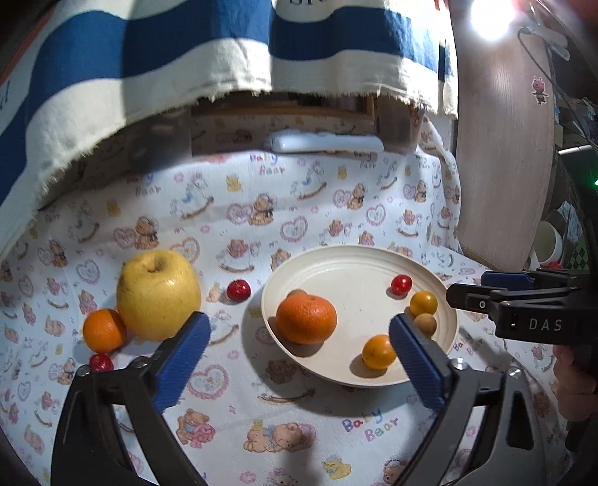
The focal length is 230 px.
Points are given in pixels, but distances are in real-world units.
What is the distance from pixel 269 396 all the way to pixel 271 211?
0.621ft

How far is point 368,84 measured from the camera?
0.611ft

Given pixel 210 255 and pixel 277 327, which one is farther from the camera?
pixel 210 255

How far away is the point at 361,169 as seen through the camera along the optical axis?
27.8 centimetres

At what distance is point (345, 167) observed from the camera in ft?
0.878

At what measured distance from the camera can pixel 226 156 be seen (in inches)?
8.60

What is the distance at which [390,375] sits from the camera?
0.152 meters

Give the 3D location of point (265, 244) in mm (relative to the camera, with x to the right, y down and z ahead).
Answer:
(-39, -6, 271)

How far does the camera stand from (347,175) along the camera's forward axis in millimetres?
274

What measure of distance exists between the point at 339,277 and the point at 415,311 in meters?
0.099

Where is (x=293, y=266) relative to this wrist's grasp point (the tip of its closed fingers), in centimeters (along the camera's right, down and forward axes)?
(-0.5, -1.5, 13.1)

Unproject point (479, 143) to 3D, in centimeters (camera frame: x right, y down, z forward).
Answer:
(32.2, -18.7, 27.9)

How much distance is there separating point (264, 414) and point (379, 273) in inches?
8.23

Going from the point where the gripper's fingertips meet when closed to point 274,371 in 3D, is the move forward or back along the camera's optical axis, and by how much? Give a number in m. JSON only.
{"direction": "forward", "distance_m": 0.037}

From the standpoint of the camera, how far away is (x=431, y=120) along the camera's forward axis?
1.081ft

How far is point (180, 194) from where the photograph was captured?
0.666 feet

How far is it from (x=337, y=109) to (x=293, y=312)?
385mm

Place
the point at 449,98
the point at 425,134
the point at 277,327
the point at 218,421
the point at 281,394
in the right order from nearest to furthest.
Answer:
the point at 218,421 < the point at 281,394 < the point at 277,327 < the point at 449,98 < the point at 425,134

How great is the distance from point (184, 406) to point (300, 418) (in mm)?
89

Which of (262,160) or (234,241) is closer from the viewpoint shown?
(262,160)

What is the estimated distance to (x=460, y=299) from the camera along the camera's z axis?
136 millimetres

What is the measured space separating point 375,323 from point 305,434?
123 mm

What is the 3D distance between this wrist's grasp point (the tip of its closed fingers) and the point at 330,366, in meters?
0.073

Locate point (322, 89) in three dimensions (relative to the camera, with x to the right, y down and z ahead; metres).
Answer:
(0.031, -0.201, 0.236)

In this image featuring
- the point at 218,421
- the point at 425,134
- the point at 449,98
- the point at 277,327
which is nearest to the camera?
the point at 218,421

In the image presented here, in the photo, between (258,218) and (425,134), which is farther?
(425,134)

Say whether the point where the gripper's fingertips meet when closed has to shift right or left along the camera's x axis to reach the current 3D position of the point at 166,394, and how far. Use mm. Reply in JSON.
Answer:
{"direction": "left", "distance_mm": 43}
